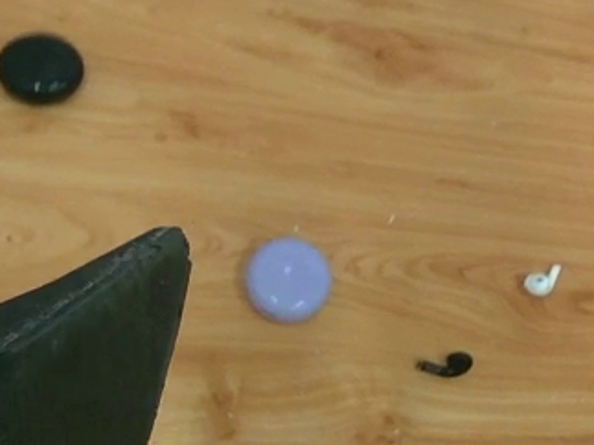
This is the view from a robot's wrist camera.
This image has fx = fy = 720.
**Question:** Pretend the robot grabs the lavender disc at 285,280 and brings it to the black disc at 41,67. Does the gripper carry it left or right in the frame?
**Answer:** left

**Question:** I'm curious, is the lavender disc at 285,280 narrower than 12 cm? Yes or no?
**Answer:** yes

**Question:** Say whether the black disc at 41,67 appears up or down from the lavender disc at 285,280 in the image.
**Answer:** up

